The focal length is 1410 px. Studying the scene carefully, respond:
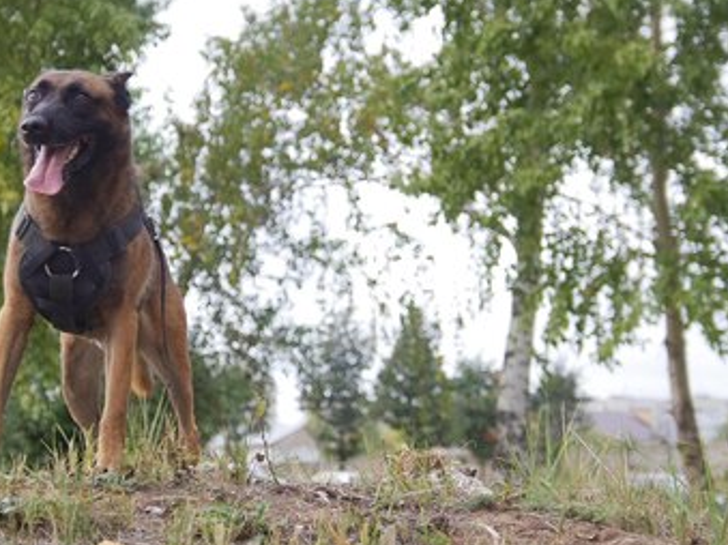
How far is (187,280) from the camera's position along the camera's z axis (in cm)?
2491

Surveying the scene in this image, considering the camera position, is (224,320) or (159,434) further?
(224,320)

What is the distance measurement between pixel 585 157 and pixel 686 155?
50.0 inches

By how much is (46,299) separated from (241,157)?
18.2 meters

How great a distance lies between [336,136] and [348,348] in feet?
34.6

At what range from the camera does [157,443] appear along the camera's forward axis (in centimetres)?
712

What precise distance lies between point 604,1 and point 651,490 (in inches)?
462

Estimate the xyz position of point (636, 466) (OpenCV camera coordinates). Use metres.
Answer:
(1.45, 1.04, 7.68)

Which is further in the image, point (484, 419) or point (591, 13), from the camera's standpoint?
point (484, 419)

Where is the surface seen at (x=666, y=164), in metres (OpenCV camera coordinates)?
(3.87, -1.39, 18.52)

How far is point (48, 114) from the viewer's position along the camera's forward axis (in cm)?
614

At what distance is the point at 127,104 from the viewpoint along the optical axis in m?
6.52

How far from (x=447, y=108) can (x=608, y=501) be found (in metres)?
12.3

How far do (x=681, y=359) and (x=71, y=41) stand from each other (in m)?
9.05

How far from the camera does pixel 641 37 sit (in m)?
17.9

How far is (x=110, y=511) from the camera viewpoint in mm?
5577

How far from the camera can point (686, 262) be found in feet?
57.9

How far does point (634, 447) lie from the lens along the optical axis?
7.49 metres

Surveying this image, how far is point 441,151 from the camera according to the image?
724 inches

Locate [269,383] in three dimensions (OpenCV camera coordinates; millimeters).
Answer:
(-1945, 2277, 29050)

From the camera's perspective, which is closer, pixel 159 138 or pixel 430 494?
pixel 430 494

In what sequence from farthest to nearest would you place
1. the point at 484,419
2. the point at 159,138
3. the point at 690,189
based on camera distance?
the point at 484,419, the point at 159,138, the point at 690,189

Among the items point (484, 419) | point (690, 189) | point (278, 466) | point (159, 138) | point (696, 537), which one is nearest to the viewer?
point (696, 537)
